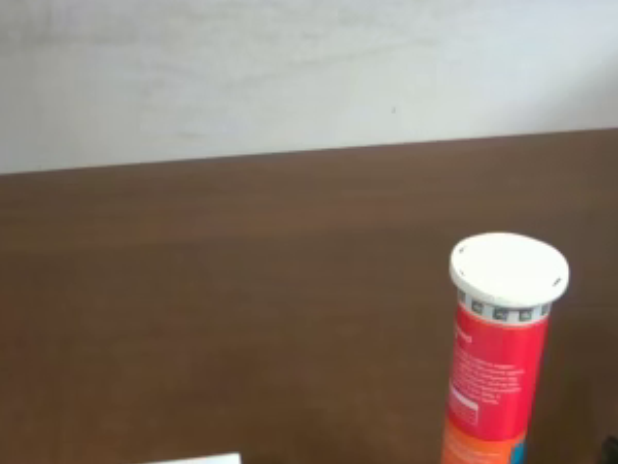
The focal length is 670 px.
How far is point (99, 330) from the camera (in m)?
0.41
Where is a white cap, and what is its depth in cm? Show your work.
Location: (507, 269)
Edge pixels: (452, 271), (567, 271)
Apparent size = 567 - 452 = 115 px
True size ≈ 3.4 cm
Depth = focal length · true size / apparent size = 670 · 3.4 / 115 = 19.8 cm
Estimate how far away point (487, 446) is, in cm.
22.4
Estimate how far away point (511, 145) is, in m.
0.61
